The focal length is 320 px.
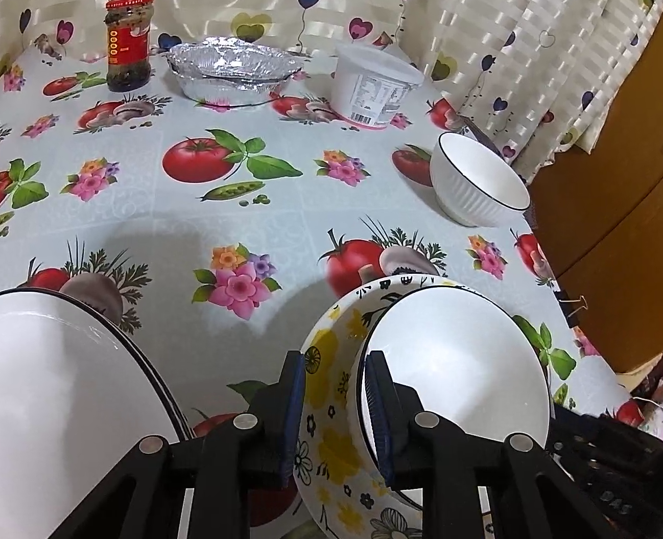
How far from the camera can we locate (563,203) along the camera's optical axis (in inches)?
31.16

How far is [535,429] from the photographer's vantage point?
13.1 centimetres

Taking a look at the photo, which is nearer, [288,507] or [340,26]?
[288,507]

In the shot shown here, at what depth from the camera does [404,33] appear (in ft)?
1.634

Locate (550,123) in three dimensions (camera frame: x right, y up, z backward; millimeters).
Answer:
(628, 427, -671)

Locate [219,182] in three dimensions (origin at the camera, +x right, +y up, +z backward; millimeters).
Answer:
(-96, 76, -252)

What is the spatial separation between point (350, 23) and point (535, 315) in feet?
1.899

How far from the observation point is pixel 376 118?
14.37 inches

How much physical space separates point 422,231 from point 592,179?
843 mm

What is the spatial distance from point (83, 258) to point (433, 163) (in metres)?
0.318

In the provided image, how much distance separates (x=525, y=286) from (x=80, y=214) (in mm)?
435

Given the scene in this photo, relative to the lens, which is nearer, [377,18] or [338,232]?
[338,232]

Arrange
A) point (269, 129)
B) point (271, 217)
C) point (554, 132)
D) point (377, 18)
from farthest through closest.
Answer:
1. point (554, 132)
2. point (377, 18)
3. point (269, 129)
4. point (271, 217)

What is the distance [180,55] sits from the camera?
31.7 cm

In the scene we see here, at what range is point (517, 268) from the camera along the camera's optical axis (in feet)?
1.018

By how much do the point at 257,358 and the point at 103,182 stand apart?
0.676ft

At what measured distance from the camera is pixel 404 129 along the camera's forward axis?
41.5 centimetres

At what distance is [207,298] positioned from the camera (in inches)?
7.55

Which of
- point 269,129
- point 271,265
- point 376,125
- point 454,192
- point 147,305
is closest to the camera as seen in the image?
point 147,305

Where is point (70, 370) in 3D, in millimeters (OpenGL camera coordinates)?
(-140, -52, -118)

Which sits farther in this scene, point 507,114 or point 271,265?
point 507,114

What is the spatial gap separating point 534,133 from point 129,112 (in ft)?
3.207

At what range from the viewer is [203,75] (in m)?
0.265
